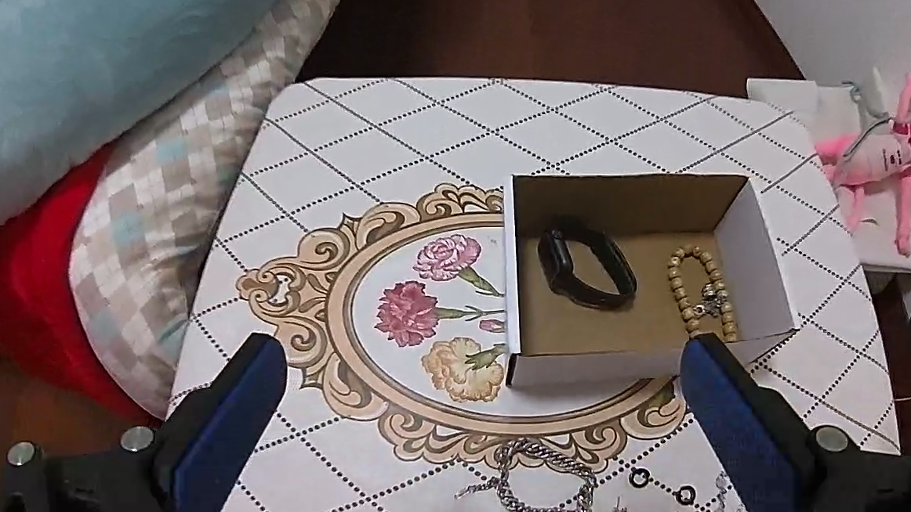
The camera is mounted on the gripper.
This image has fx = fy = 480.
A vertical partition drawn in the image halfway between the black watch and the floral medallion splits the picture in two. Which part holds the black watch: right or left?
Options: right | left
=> right
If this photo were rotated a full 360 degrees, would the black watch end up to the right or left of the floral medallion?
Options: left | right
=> right
